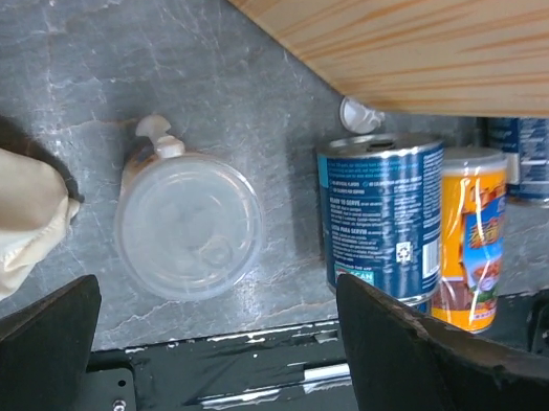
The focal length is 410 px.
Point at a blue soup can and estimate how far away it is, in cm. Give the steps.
Location: (379, 179)
Endpoints: (323, 219), (440, 219)
Span in pixels = 440 - 323 = 117 px
True span ≈ 7.8 cm
Depth = focal length × true span / span in pixels = 410 × 7.8 / 117 = 27.3 cm
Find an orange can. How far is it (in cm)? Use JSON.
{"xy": [473, 170], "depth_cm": 29.1}
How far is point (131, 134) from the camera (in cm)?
29.4
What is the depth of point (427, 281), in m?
0.281
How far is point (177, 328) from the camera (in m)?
0.342
